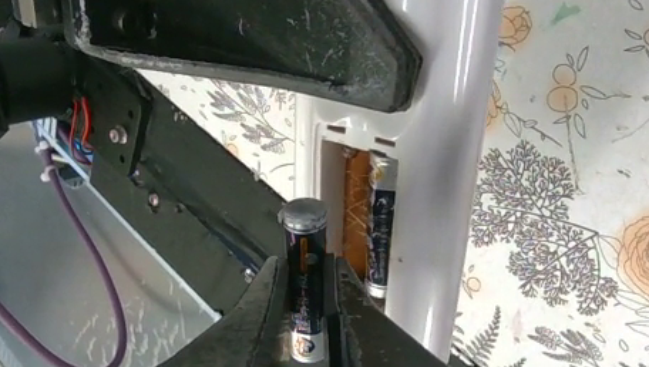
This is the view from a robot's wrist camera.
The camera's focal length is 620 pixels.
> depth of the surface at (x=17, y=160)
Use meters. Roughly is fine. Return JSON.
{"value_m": 0.59}
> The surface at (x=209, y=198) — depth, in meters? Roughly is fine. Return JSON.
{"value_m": 0.42}
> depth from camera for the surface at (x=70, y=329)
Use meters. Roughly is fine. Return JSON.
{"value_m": 0.61}
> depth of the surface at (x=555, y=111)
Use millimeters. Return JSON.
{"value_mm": 264}
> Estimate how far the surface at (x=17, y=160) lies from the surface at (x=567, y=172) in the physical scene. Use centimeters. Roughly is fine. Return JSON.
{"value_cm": 52}
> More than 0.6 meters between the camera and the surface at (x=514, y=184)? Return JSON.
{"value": false}
